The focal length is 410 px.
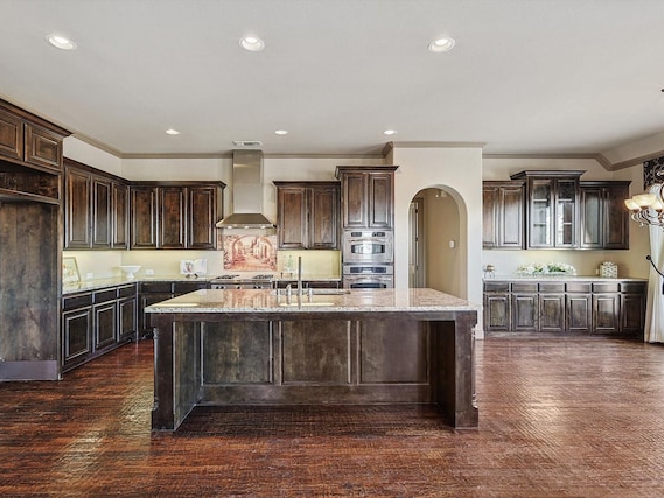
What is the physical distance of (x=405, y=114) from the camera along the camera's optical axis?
15.6 feet

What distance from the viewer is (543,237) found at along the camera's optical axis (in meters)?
6.52

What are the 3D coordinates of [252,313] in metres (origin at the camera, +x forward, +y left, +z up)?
(2.98, 0.59, -0.47)

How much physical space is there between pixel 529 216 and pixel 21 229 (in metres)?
6.73

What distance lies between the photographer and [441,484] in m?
2.34

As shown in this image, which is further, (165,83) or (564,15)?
(165,83)

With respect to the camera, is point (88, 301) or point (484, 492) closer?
point (484, 492)

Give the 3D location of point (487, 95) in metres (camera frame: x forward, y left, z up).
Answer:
(4.16, -1.57, 1.56)

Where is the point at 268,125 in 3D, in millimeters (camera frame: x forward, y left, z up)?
(5150, 803, 1569)

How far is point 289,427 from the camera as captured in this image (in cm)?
305

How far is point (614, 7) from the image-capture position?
2679 mm

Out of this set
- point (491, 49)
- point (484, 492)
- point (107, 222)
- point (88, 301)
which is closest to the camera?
point (484, 492)

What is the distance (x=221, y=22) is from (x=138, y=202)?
4203mm

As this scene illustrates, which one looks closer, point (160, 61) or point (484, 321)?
point (160, 61)

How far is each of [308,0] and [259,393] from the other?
9.75ft

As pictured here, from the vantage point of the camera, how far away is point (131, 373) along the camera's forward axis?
435cm

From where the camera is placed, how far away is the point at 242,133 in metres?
5.52

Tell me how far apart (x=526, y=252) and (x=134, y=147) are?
655 centimetres

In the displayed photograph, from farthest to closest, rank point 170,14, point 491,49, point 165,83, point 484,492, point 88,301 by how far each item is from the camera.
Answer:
point 88,301, point 165,83, point 491,49, point 170,14, point 484,492

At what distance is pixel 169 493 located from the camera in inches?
87.2

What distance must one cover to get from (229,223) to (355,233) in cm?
194

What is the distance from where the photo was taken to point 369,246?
600 cm

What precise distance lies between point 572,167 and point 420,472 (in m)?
6.30
